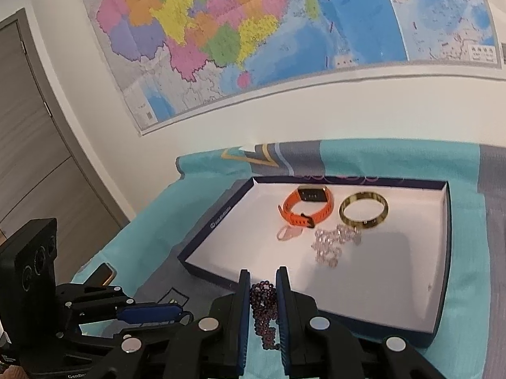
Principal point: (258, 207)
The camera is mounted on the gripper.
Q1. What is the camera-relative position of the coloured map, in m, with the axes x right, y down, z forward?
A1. (-0.118, -0.360, 0.348)

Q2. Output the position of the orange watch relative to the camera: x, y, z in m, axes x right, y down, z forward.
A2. (0.061, -0.030, 0.339)

